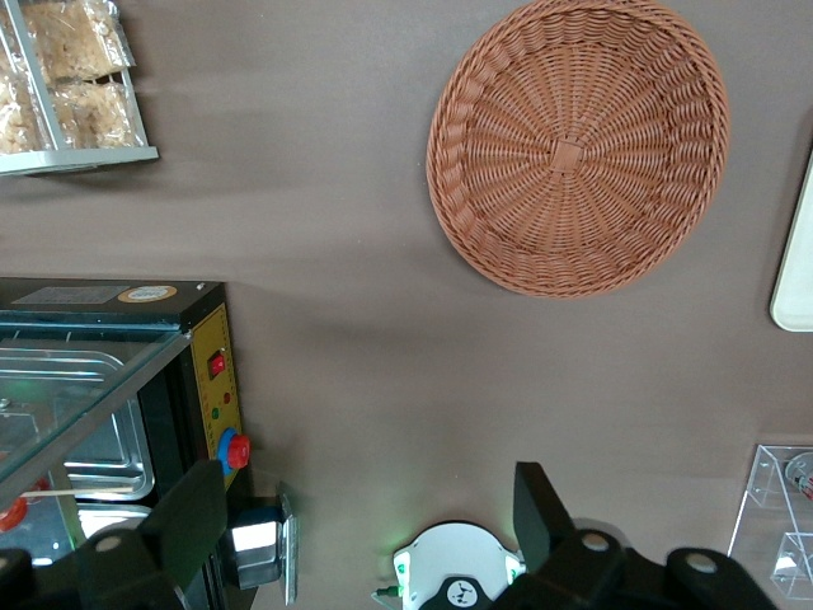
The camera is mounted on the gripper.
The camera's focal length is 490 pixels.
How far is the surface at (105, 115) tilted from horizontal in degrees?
10
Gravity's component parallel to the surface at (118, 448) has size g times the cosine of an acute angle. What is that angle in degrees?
77
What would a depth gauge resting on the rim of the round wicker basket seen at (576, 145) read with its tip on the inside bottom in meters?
0.05
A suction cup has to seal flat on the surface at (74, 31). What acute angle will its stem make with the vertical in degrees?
6
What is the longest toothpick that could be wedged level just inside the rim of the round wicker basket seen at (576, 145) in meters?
0.28
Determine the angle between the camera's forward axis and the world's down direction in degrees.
20
